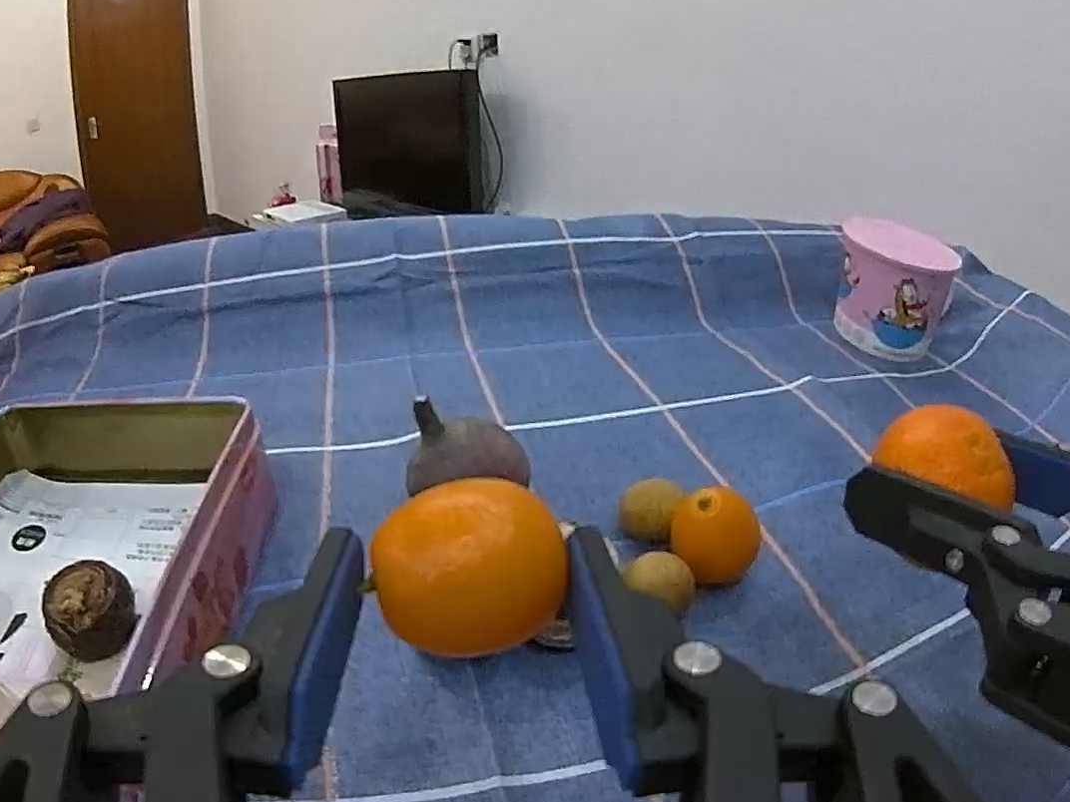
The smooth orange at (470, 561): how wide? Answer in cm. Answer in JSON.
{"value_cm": 3.6}
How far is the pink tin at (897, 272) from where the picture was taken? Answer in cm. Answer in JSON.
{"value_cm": 33.9}
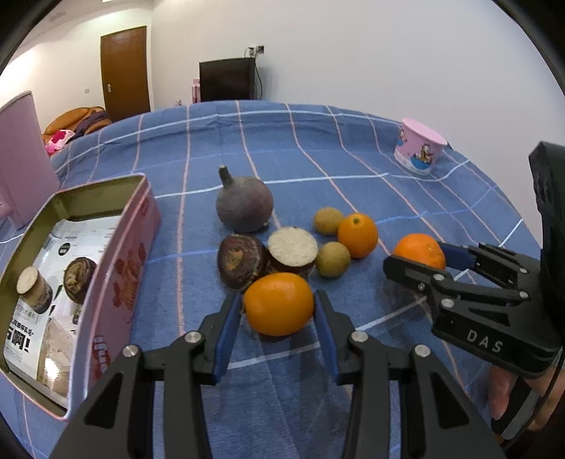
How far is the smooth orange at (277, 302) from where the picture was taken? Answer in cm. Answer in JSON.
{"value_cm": 10.3}
